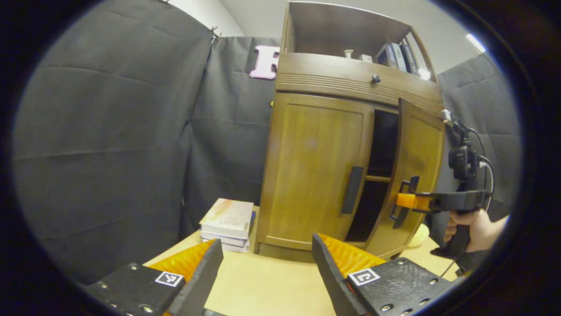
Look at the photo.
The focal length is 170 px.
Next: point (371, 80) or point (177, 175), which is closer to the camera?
point (371, 80)
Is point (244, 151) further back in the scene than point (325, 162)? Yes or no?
Yes
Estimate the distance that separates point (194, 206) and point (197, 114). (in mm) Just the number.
738
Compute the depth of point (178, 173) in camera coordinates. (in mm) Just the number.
885
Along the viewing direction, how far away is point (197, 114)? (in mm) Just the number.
1011
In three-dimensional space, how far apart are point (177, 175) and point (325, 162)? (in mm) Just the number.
848
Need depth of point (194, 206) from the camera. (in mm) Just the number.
1063
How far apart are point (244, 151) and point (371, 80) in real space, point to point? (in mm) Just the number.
841
